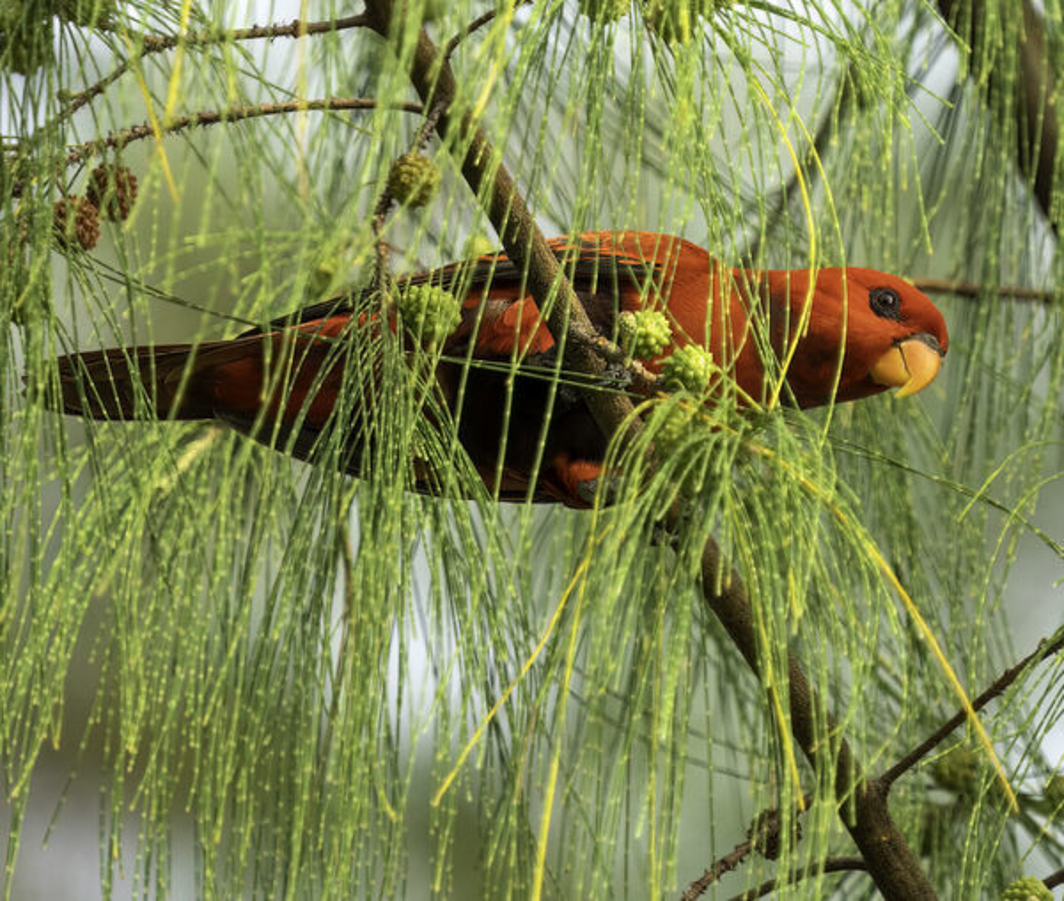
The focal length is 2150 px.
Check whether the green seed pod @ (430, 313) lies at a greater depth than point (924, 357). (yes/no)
no
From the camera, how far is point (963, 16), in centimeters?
around 87.4 centimeters
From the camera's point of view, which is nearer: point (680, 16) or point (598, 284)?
point (680, 16)
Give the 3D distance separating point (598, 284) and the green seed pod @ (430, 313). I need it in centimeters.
around 18.5 centimeters
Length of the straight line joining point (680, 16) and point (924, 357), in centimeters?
around 30.8 centimeters
